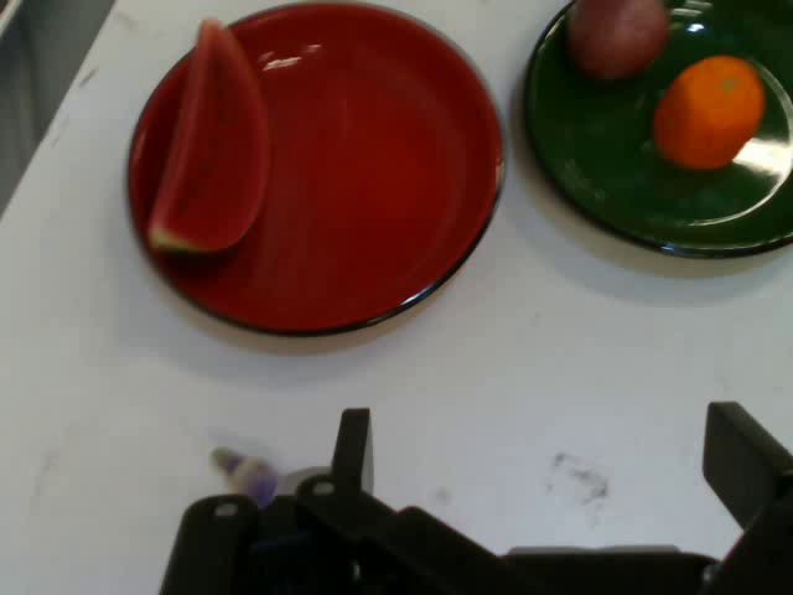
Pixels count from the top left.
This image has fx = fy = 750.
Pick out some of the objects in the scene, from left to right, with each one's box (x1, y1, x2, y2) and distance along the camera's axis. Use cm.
1. red plate: [129, 4, 503, 335], 51.9 cm
2. watermelon slice: [149, 20, 270, 253], 45.2 cm
3. small purple white object: [212, 447, 278, 508], 44.6 cm
4. green plate: [525, 0, 793, 258], 52.3 cm
5. dark red fruit: [567, 0, 669, 81], 49.4 cm
6. orange fruit: [653, 56, 766, 170], 47.4 cm

